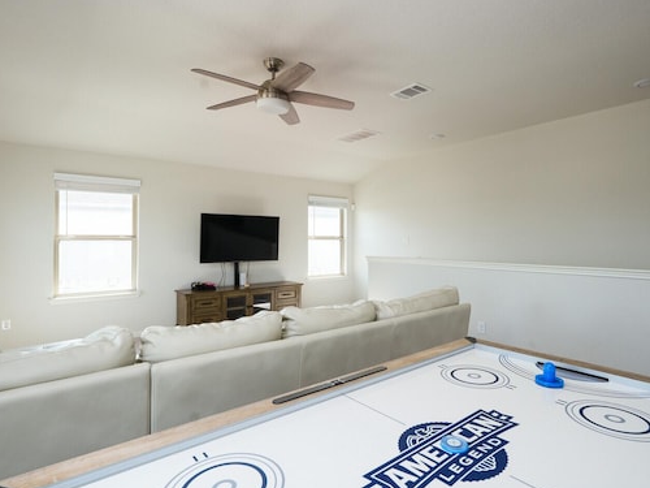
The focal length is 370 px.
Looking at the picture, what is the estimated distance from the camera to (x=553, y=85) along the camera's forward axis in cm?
308

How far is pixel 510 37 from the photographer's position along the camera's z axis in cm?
234

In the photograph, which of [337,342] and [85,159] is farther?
[85,159]

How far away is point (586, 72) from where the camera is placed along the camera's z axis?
2822mm

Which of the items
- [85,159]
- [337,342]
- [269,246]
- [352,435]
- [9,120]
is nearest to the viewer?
[352,435]

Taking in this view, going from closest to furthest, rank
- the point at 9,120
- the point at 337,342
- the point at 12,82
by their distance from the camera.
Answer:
1. the point at 337,342
2. the point at 12,82
3. the point at 9,120

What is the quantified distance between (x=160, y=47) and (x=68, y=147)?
8.82 ft

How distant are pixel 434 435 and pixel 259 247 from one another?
16.2 feet

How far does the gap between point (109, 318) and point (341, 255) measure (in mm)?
3809

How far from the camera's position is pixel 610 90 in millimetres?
3163

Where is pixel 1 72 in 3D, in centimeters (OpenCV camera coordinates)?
(-243, -130, 298)

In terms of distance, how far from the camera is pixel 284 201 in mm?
6250

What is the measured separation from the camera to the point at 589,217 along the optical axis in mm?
3831

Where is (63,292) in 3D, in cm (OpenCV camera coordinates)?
(-306, 56, 460)

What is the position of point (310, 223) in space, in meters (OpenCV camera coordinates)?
(-0.25, -0.37, 6.68)

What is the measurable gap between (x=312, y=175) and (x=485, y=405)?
553 cm

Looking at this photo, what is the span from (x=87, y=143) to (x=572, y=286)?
17.6 ft

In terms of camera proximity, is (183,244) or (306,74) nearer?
(306,74)

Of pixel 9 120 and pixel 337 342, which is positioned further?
pixel 9 120

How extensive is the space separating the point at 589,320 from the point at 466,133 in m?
2.54

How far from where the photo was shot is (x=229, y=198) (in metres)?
5.71

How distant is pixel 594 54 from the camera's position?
2531mm

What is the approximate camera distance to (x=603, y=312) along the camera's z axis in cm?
309
